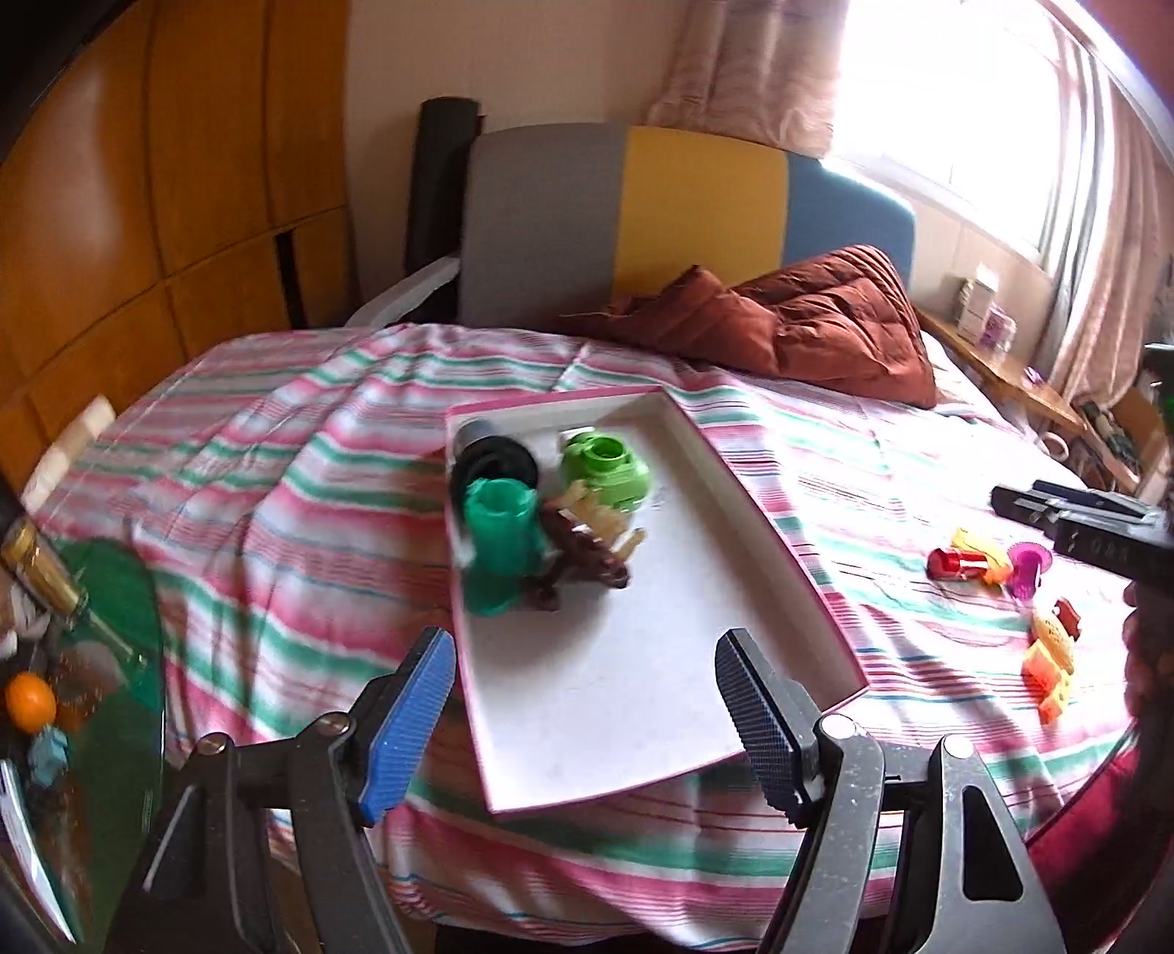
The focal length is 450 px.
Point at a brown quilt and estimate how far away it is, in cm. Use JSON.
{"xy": [833, 319], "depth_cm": 49.4}
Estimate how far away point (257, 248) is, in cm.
74.3
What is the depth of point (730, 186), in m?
0.766
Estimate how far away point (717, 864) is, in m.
0.152
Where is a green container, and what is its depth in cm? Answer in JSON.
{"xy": [601, 461], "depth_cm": 27.7}
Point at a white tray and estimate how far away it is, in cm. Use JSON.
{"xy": [596, 697], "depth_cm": 20.9}
